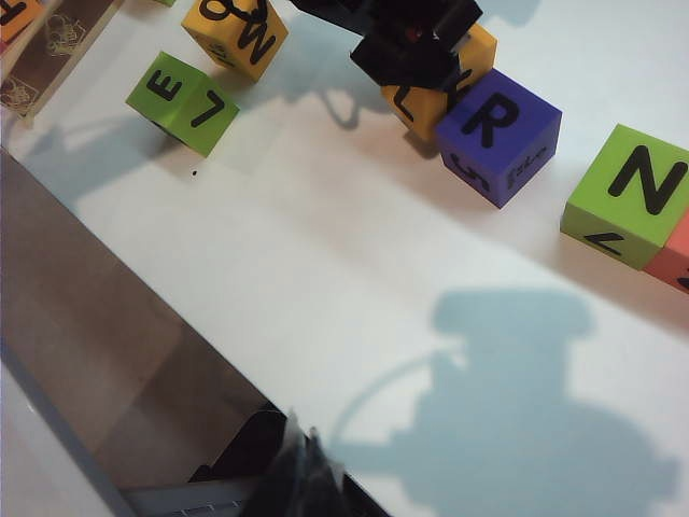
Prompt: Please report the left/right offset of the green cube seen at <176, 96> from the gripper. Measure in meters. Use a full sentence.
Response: Centering the tool tip on the green cube seen at <176, 96> calls for a sideways translation of 0.127 m left.

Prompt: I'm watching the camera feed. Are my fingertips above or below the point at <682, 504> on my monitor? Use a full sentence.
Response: In the 2D image, the fingertips are above the point at <682, 504>.

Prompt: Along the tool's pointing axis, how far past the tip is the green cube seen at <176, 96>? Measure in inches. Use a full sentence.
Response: Measured along the approach axis, the fingertips are short of the green cube seen at <176, 96> by 12.1 in.

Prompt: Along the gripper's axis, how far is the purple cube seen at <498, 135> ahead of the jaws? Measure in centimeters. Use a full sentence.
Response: The forward distance from the fingertips along the gripper's axis to the purple cube seen at <498, 135> is 21.3 cm.

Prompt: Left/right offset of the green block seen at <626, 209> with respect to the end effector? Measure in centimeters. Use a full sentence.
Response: The off-center distance of the green block seen at <626, 209> from the gripper centerline is 14.4 cm right.

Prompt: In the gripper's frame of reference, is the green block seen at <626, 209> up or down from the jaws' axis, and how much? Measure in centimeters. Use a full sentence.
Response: The up/down offset of the green block seen at <626, 209> from the tool axis, in the gripper's own frame, is 2.7 cm down.

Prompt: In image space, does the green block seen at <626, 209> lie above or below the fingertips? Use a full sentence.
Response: In the picture, the green block seen at <626, 209> is above the fingertips.

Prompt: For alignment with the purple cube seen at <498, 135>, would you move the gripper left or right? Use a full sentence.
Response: Relative to the gripper, the purple cube seen at <498, 135> is on the right.

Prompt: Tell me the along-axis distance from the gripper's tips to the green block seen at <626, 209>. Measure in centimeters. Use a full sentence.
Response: The gripper's remaining advance to be level with the green block seen at <626, 209> is 16.4 cm.

